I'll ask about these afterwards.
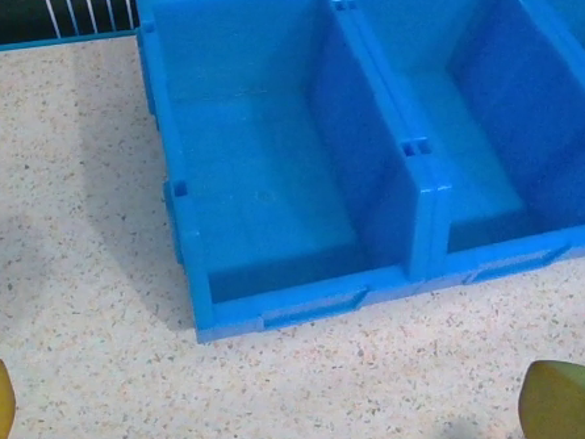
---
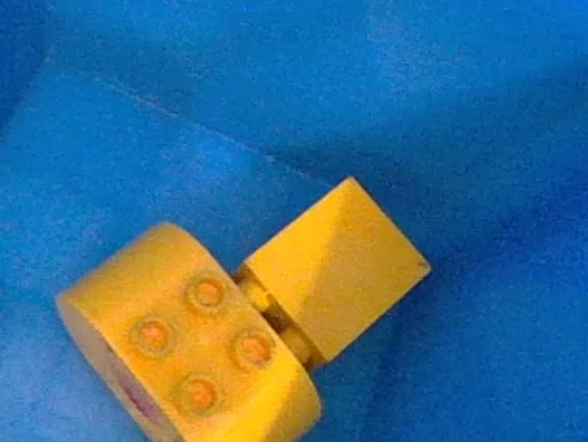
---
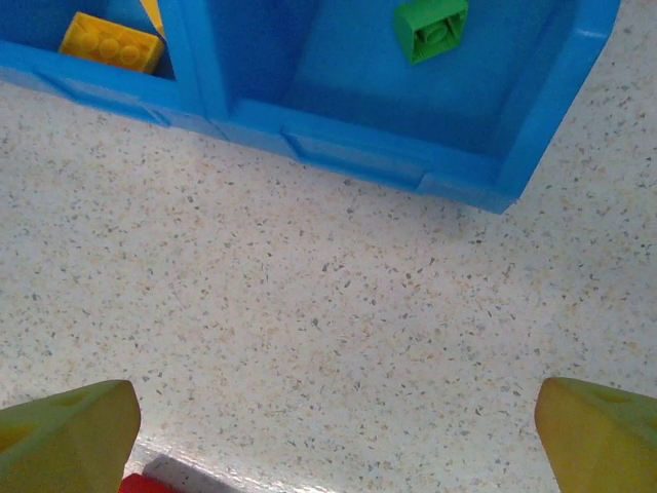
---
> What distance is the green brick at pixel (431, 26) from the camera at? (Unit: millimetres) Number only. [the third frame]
221
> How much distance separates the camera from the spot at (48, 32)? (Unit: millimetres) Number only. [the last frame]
250
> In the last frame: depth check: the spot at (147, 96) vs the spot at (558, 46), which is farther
spot at (147, 96)
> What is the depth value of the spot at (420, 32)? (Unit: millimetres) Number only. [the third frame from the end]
460
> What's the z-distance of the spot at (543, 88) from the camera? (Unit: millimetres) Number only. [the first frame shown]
402
